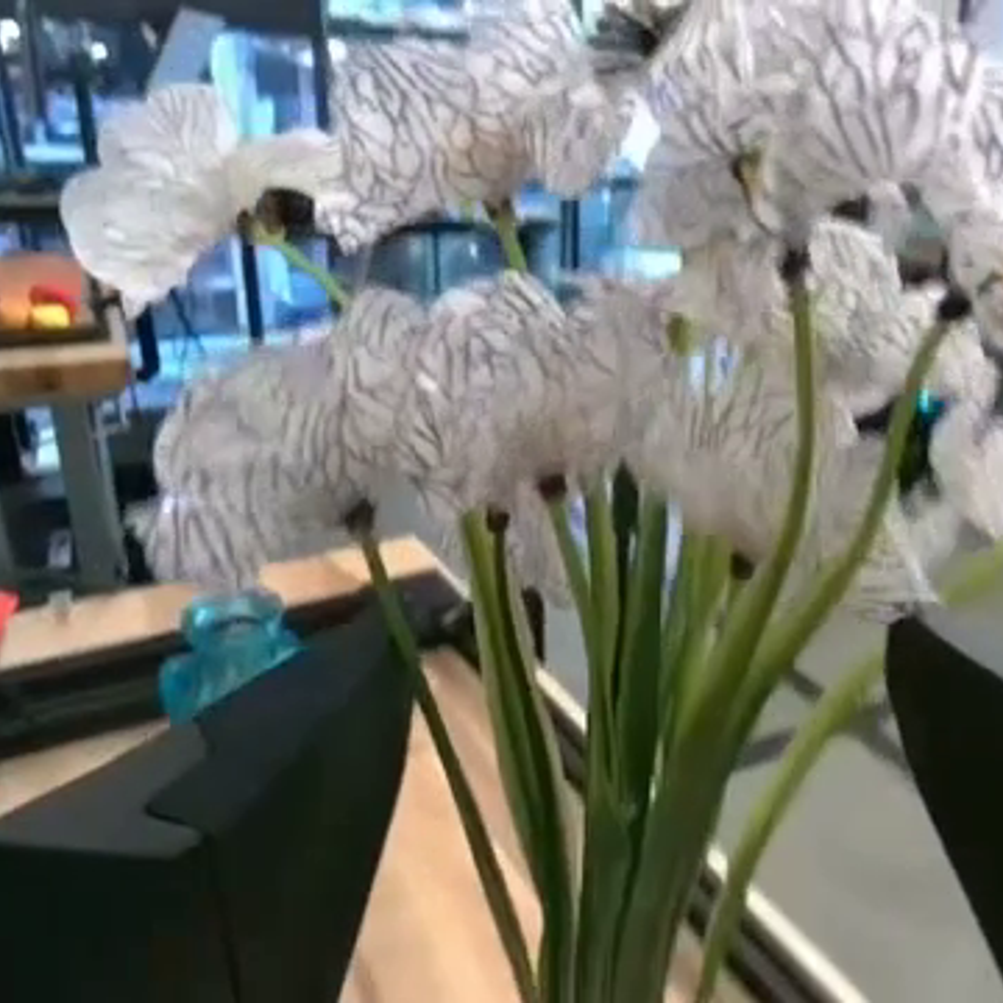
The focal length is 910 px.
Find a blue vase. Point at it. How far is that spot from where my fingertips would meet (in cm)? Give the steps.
Where the fingertips would meet: pixel (675, 645), depth ≈ 10.9 cm
Blue vase: pixel (238, 636), depth ≈ 41.1 cm
Ahead = object depth - fingertip depth = 41.1 - 10.9 = 30.2 cm
Right of the fingertips ≈ -17.0 cm
Down from the fingertips ≈ 4.8 cm
Distance = sqrt(ahead^2 + right^2 + down^2) = sqrt(30.2^2 + (-17.0)^2 + 4.8^2) = 35.0 cm
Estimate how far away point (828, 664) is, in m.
2.17
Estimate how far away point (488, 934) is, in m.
0.40
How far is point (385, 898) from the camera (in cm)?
41.8
